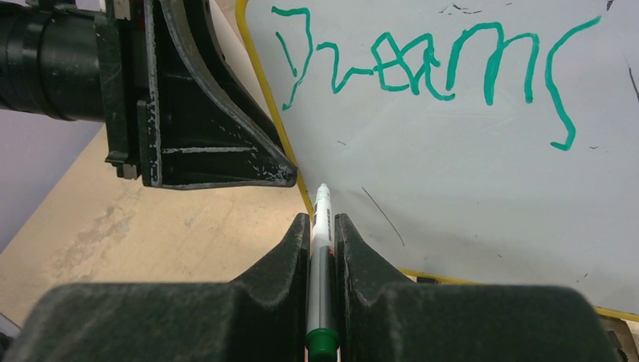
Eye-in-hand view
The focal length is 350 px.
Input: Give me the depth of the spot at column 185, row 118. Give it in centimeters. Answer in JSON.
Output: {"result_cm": 19.4}
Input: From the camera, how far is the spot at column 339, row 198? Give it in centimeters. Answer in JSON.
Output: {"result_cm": 24.2}
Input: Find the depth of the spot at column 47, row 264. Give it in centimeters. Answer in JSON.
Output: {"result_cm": 47.8}
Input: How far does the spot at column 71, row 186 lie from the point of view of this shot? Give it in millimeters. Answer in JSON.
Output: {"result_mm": 567}
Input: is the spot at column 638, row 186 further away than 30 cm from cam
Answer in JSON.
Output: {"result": false}
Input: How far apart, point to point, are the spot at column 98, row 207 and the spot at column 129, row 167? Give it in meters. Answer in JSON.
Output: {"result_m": 0.385}
